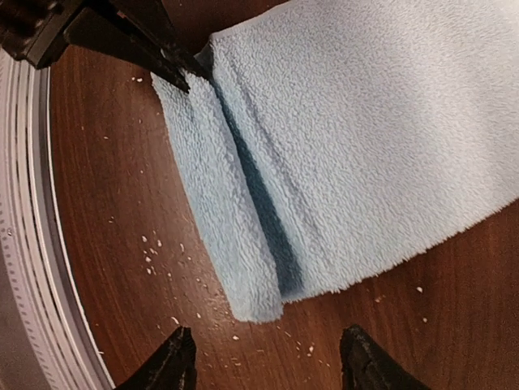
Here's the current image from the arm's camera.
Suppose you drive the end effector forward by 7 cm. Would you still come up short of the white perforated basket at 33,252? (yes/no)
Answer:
yes
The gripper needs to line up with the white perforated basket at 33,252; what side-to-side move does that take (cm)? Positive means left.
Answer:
25.3
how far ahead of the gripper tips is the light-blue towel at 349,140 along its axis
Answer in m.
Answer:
0.069
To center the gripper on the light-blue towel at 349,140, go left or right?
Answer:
right
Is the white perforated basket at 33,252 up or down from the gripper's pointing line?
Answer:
down
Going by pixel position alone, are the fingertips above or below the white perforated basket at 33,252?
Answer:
below
